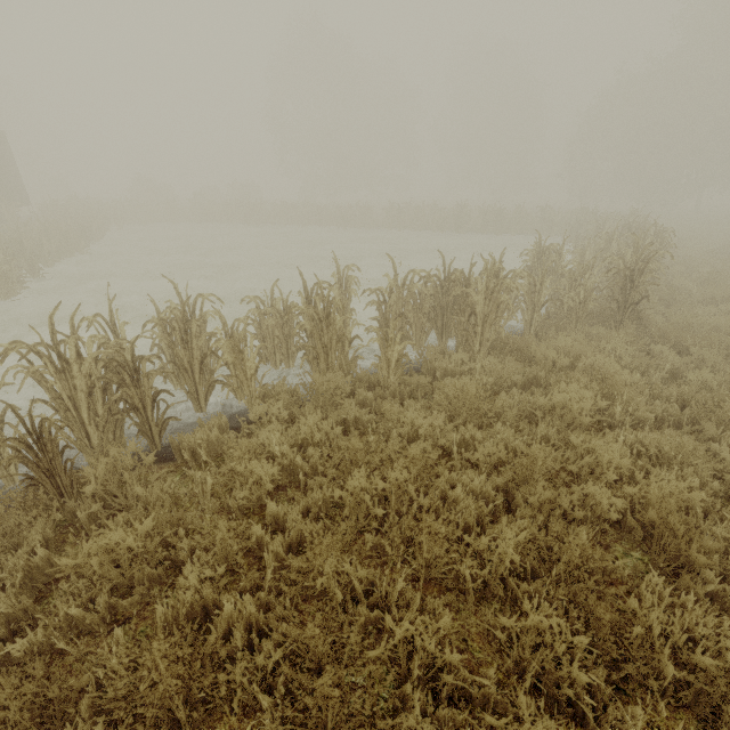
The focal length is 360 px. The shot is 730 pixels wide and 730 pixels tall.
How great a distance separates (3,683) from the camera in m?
2.15

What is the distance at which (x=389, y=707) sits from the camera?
8.05 ft

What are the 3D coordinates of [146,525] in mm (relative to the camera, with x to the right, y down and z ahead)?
(-1839, 1349, 3072)

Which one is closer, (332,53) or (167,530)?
(167,530)

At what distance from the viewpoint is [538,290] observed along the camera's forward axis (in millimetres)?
7617

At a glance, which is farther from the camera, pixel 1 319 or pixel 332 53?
pixel 332 53

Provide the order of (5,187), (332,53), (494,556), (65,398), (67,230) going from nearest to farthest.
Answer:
(494,556) → (65,398) → (67,230) → (5,187) → (332,53)

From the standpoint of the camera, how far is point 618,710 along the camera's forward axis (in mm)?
2170

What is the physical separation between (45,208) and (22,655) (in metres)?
28.2

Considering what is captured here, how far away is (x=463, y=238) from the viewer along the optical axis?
76.9 feet

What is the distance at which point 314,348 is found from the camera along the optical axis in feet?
18.4

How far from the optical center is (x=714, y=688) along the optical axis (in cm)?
231

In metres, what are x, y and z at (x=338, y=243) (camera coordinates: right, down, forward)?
(-1.65, -7.49, 22.52)

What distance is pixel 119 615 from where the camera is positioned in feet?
9.73

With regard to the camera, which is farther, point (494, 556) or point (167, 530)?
point (167, 530)

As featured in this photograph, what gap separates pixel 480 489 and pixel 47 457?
4315 mm

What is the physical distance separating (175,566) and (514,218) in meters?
25.5

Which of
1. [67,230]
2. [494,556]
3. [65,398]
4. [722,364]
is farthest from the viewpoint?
[67,230]
